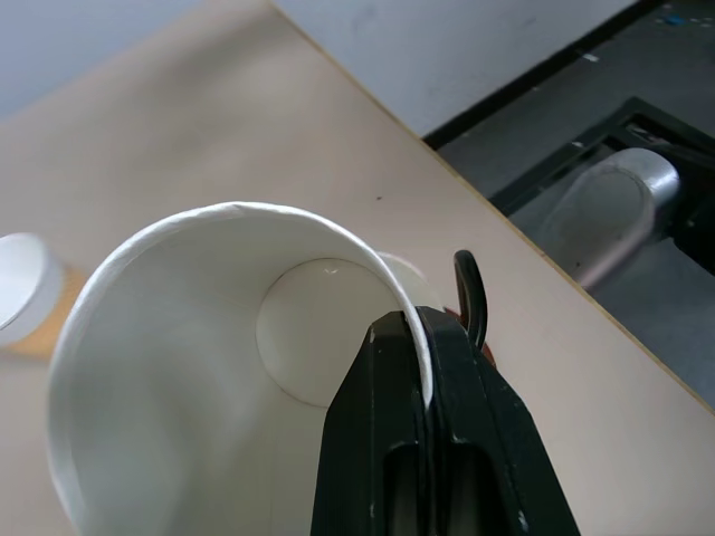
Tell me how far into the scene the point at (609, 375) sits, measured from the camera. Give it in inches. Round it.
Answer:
It's about 9 in away.
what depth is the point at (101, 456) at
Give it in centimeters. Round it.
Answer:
It's 8 cm away.
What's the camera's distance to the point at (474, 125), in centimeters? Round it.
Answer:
107 cm, roughly.
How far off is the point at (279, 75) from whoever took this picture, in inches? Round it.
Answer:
16 in or so.
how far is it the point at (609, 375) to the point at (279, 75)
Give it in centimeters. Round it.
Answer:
Best guess: 36 cm.
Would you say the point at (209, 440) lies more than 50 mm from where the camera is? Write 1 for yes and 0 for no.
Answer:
1
